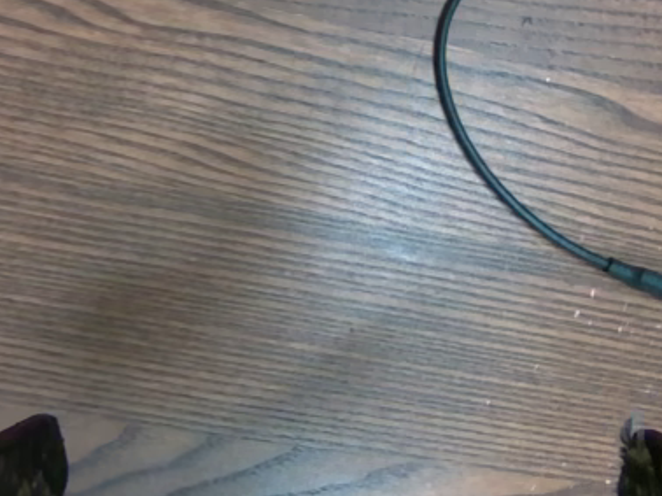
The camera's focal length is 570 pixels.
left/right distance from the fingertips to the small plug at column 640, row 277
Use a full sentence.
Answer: Laterally, the small plug at column 640, row 277 lies away from the gripper tips by 11.6 cm to the right.
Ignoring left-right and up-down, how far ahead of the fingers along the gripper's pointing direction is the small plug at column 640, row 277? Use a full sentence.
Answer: Projected onto the approach axis, the distance from the fingertips to the small plug at column 640, row 277 comes to 12.9 cm.
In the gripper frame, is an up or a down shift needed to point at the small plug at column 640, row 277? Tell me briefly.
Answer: The gripper should go down.
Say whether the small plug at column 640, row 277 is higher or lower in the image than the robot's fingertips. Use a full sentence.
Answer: In the image, the small plug at column 640, row 277 appears higher than the robot's fingertips.
